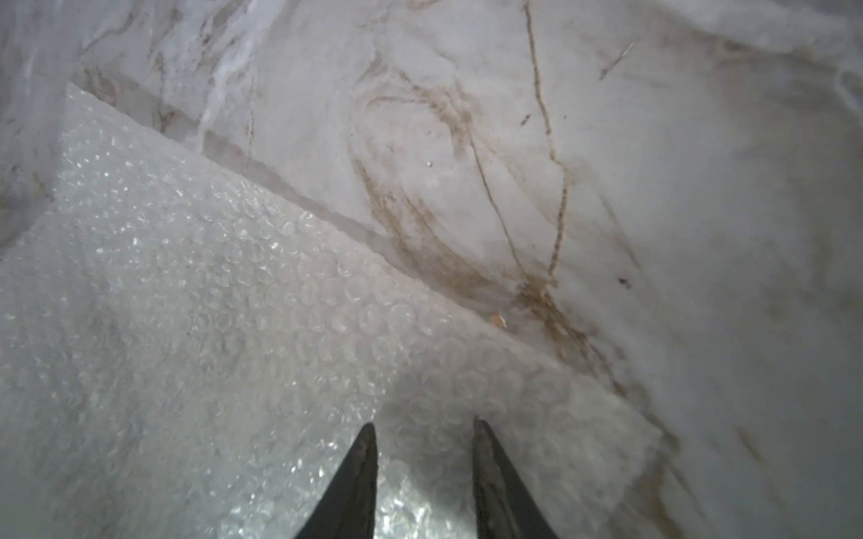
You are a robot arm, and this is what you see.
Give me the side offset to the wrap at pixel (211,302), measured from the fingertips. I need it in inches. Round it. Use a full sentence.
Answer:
Compared with the fingertips, the wrap at pixel (211,302) sits off to the side by 4 inches left.
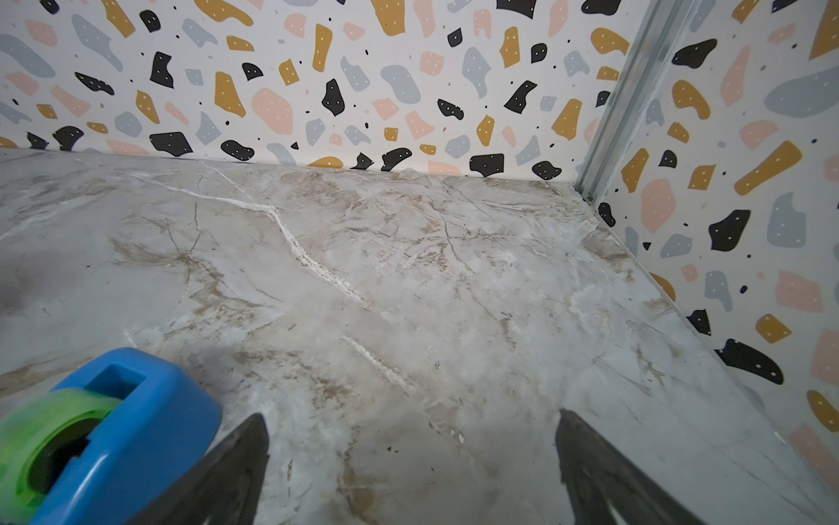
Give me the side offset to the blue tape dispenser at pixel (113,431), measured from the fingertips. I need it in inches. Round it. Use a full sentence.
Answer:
Compared with the fingertips, the blue tape dispenser at pixel (113,431) sits off to the side by 5 inches left.
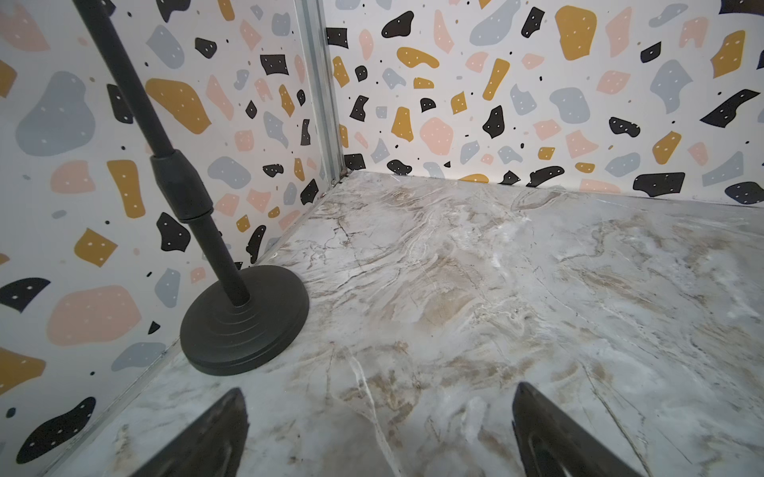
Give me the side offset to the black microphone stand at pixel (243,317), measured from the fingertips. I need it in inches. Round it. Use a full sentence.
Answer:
Compared with the fingertips, the black microphone stand at pixel (243,317) sits off to the side by 5 inches left.
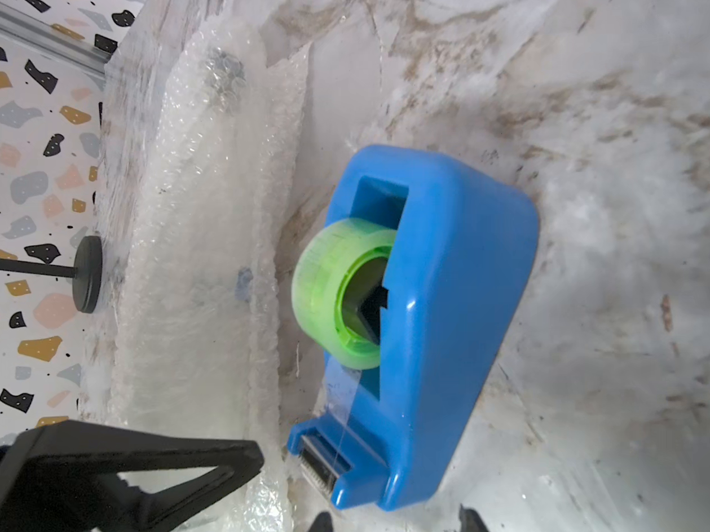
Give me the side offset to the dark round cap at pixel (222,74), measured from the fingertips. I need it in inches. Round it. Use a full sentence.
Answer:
Compared with the fingertips, the dark round cap at pixel (222,74) sits off to the side by 4 inches left.
